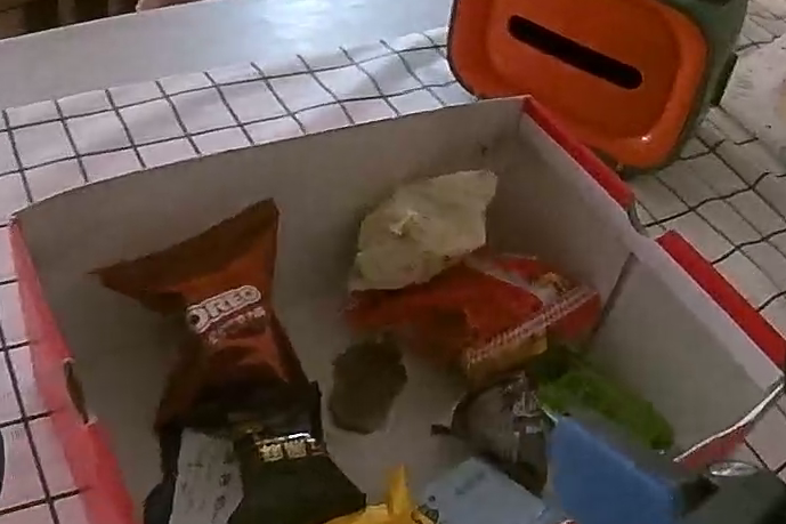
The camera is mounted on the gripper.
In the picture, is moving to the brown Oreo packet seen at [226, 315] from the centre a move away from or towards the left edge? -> Towards.
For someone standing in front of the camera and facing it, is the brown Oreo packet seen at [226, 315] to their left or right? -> Right.
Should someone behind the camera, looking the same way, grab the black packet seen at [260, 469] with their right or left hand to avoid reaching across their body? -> Left.
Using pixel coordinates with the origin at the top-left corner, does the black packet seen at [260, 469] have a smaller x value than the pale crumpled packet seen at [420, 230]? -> Yes.
